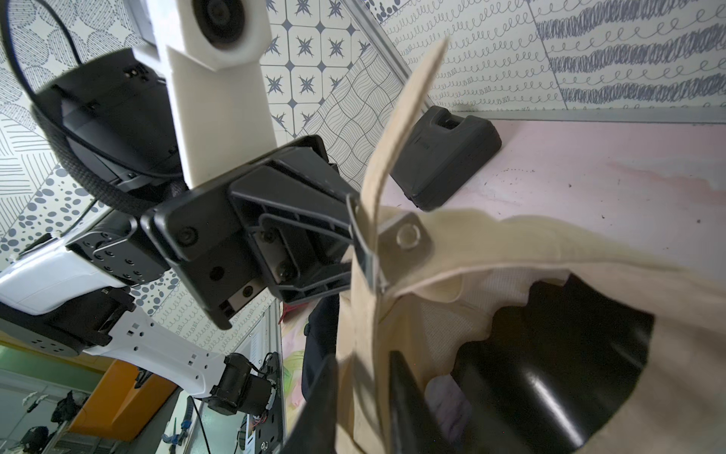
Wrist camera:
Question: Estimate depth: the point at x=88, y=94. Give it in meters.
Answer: approximately 0.131 meters

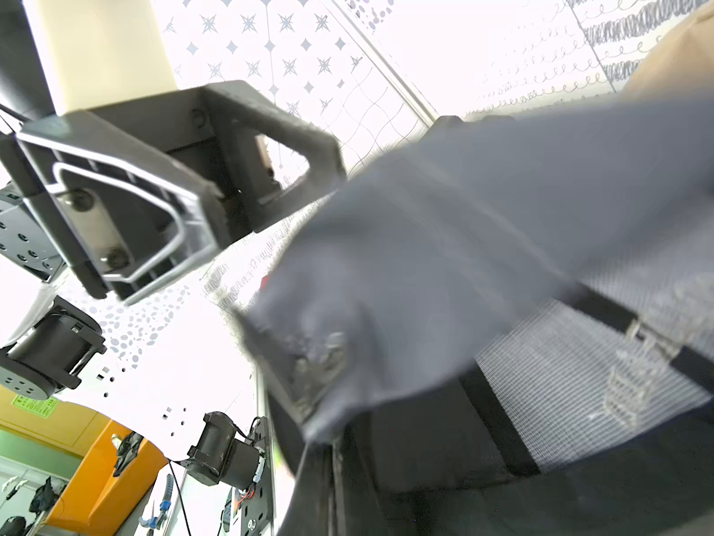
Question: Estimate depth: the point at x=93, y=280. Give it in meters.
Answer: approximately 0.114 meters

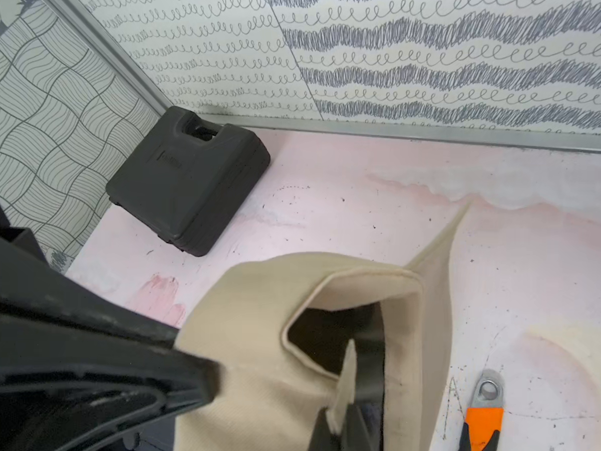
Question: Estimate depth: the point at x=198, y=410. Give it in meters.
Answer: approximately 0.104 meters

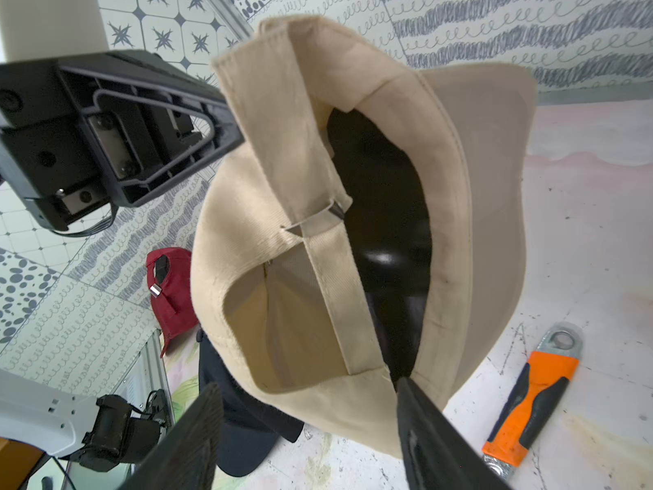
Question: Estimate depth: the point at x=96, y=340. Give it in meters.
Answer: approximately 0.655 meters

